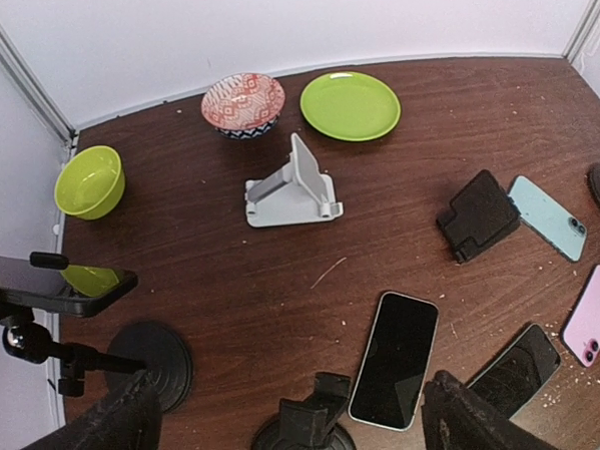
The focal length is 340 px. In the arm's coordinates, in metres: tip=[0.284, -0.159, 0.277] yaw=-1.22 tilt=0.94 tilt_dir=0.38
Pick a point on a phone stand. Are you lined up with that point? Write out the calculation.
Phone stand: pixel (305, 425)
Going straight down, the gripper lands at: (302, 393)
Offset right in the image: about 0.004 m
Offset up in the image: about -0.018 m
Image right, in the arm's axes = (cos(yaw), sin(yaw)) = (cos(-1.22), sin(-1.22)) = (0.344, -0.939)
Image up, in the arm's axes = (-sin(yaw), cos(yaw)) = (0.939, 0.344)
Move = offset right * image right + offset up * image up = 0.004 * (0.344, -0.939) + (-0.018) * (0.939, 0.344) = (-0.016, -0.010) m
Goal = tip + move = (0.284, -0.159) + (-0.016, -0.010) = (0.268, -0.169) m
Distance to move = sqrt((-0.016)^2 + (-0.010)^2) = 0.019 m
Lined up (within 0.02 m)? 0.019 < 0.02, so yes
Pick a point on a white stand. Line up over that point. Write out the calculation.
White stand: pixel (282, 199)
Going straight down, the gripper lands at: (302, 393)
Offset right in the image: about -0.021 m
Offset up in the image: about 0.229 m
Image right, in the arm's axes = (cos(yaw), sin(yaw)) = (cos(-1.22), sin(-1.22)) = (0.344, -0.939)
Image up, in the arm's axes = (-sin(yaw), cos(yaw)) = (0.939, 0.344)
Move = offset right * image right + offset up * image up = -0.021 * (0.344, -0.939) + 0.229 * (0.939, 0.344) = (0.208, 0.098) m
Goal = tip + move = (0.284, -0.159) + (0.208, 0.098) = (0.492, -0.061) m
Distance to move = sqrt(0.208^2 + 0.098^2) = 0.230 m
Already lined up (within 0.02 m)? 0.230 >= 0.02, so no
